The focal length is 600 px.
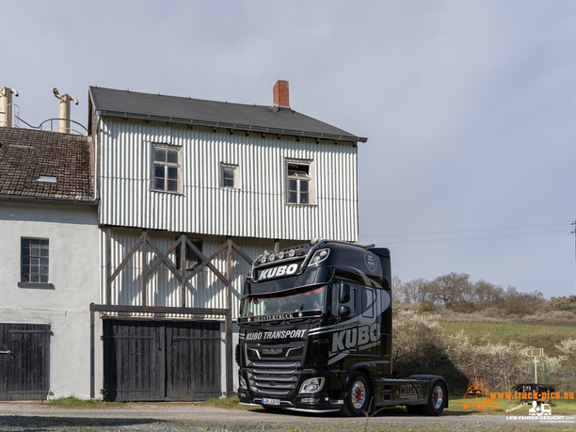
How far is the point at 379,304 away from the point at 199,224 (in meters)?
7.38

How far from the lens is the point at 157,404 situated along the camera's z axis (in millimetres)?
18063

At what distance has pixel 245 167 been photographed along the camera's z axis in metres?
20.4

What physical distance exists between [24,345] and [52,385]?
1388mm

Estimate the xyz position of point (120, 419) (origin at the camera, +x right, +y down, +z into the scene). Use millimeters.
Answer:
(-3330, 4029, 11961)

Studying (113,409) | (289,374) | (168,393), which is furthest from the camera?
(168,393)

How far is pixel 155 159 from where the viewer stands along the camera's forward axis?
63.8ft

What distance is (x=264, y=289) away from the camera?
14.2 m

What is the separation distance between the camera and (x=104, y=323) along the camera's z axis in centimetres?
1822

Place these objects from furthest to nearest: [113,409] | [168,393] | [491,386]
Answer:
[491,386], [168,393], [113,409]

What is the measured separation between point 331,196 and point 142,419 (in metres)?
11.3

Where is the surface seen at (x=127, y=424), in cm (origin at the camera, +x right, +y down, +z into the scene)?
(-283, 368, 1063)

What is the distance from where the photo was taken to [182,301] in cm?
1916

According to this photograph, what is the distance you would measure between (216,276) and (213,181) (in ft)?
10.4

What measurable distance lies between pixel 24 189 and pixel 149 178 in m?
3.65

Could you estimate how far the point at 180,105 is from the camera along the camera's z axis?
2178cm

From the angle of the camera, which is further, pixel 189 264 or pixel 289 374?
pixel 189 264

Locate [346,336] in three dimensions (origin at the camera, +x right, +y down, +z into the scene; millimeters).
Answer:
(1295, 2653, 13289)

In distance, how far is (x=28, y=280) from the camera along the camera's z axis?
1791 cm

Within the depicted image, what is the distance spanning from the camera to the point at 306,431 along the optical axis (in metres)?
9.95

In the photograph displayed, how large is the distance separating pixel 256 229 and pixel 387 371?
750 centimetres

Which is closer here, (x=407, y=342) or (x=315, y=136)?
(x=315, y=136)

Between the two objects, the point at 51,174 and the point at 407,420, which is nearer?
the point at 407,420
